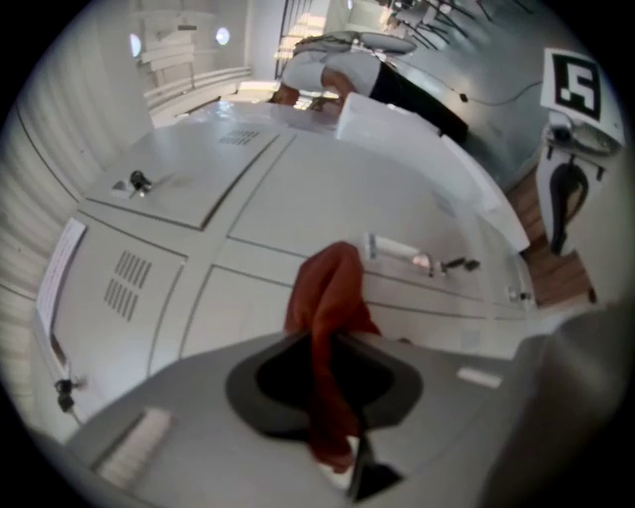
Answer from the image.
What's the z-distance of the red cloth from the camera in centimetres? Say it as you would aloud.
Eleven centimetres.

Can you measure point (245, 208) to the locker doors seen at (299, 203) in centimetres? Say it as you would aloud.
Six centimetres.

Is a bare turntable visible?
No.

